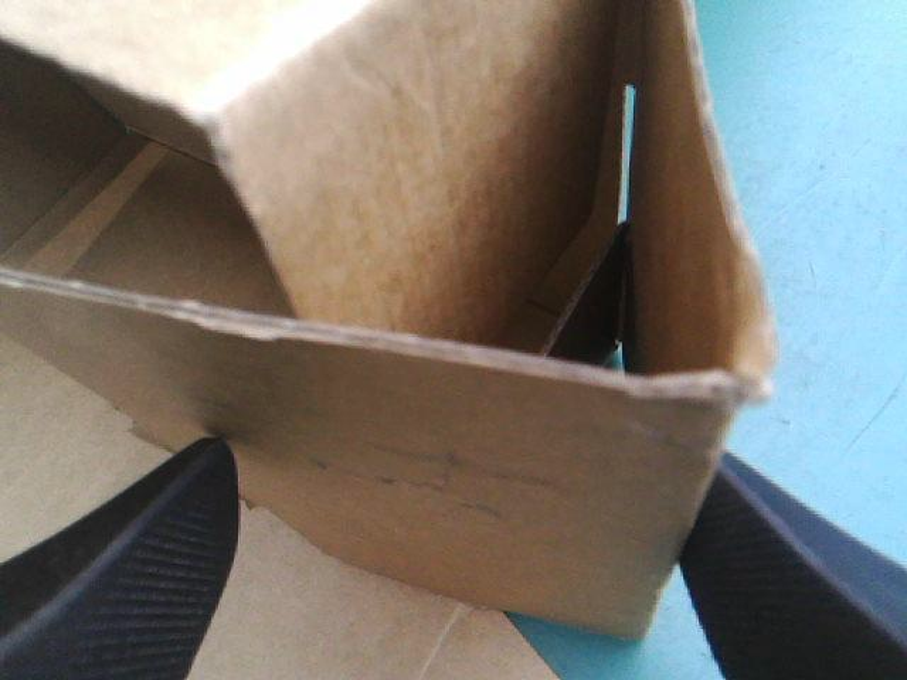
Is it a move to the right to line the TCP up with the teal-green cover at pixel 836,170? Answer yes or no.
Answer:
Yes
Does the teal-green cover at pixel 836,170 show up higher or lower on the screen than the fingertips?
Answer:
In the picture, the teal-green cover at pixel 836,170 appears higher than the fingertips.
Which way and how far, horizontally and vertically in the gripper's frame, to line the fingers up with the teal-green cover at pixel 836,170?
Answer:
It's 0.157 meters to the right and 0.023 meters up in the gripper's frame.
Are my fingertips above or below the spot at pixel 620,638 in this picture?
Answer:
In the picture, the fingertips are above the spot at pixel 620,638.
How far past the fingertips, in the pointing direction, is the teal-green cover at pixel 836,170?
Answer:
The teal-green cover at pixel 836,170: 0.190 meters.
